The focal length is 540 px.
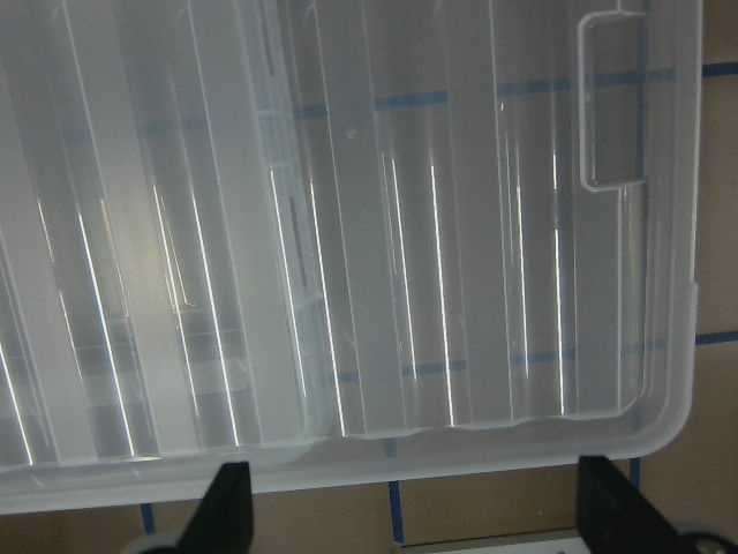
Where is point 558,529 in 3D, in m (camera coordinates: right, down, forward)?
(0.192, 0.259, 0.549)

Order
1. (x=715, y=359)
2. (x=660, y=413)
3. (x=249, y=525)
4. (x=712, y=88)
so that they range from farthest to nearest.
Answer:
(x=715, y=359), (x=712, y=88), (x=660, y=413), (x=249, y=525)

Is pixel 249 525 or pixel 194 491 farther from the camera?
pixel 194 491

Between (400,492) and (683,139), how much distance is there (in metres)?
0.408

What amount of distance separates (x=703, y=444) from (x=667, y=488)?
58 mm

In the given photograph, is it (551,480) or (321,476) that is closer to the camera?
(321,476)

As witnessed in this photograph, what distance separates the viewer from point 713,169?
0.468 meters

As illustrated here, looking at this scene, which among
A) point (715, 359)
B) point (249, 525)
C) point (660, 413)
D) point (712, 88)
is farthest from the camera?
point (715, 359)

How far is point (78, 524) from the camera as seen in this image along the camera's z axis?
1.757ft

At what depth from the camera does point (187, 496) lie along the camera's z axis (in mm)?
328

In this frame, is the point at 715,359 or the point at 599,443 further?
the point at 715,359

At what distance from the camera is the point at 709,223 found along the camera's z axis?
48.0cm

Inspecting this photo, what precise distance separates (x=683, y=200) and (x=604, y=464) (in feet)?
0.659

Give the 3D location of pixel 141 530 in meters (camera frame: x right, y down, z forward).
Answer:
(-0.231, 0.255, 0.537)

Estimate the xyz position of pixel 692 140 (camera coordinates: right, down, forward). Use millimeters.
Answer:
(163, -69, 271)

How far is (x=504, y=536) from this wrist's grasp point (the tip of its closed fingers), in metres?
0.457

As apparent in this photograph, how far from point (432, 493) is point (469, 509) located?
4.2 cm

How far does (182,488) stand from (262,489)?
1.88 inches

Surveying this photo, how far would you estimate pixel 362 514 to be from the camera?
539 millimetres

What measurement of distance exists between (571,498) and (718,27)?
45.1 cm

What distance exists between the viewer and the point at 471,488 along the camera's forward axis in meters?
0.538

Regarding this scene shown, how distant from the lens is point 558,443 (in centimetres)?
32.2

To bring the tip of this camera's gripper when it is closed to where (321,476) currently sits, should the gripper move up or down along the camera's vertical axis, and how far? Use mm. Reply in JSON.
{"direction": "down", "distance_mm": 65}

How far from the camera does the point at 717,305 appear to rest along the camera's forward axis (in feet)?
1.638

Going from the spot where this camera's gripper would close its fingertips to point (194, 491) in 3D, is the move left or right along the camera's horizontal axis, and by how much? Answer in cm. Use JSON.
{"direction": "left", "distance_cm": 12.0}

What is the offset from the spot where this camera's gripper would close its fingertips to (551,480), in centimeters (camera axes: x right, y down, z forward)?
(16.9, 14.6, 37.7)

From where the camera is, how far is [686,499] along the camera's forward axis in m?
0.547
